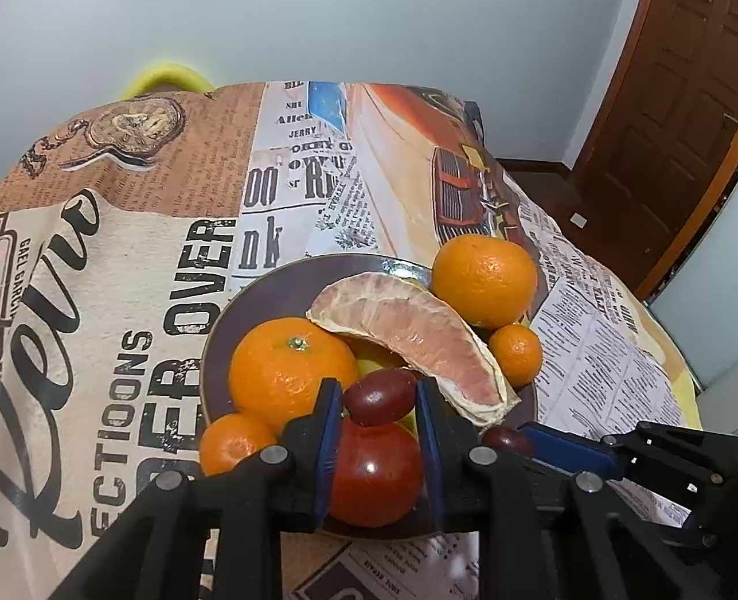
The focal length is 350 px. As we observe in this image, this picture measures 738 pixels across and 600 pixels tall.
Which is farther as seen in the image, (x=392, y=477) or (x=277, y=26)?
(x=277, y=26)

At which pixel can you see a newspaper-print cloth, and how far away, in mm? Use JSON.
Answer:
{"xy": [94, 272], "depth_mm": 208}

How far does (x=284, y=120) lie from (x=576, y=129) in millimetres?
2026

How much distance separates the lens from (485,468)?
0.070 m

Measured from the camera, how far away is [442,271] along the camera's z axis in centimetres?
20.4

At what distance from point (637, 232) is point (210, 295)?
6.690ft

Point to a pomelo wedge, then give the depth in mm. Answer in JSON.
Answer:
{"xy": [411, 336], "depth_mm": 157}

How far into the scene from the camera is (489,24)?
1.030 metres

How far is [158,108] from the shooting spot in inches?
13.21

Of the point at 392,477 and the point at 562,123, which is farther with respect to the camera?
the point at 562,123

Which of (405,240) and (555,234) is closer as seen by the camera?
(405,240)

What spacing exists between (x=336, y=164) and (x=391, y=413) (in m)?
0.282

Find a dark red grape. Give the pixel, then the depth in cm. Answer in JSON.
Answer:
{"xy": [380, 397], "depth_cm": 11.3}

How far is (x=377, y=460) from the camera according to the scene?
12.1cm

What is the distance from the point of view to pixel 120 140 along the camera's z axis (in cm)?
27.8

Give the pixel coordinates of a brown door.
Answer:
(686,100)

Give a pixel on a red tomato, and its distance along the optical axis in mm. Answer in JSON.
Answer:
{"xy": [375, 473], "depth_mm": 118}

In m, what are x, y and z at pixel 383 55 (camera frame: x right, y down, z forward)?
(0.043, -0.872, 1.042)

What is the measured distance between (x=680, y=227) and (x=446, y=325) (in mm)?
1896

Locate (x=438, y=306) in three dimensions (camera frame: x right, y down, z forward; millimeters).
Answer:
(34, 3, 169)

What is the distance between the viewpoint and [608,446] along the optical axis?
124mm

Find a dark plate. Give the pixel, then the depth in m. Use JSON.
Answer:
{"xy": [262, 302], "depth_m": 0.213}

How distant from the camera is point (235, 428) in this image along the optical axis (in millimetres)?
125
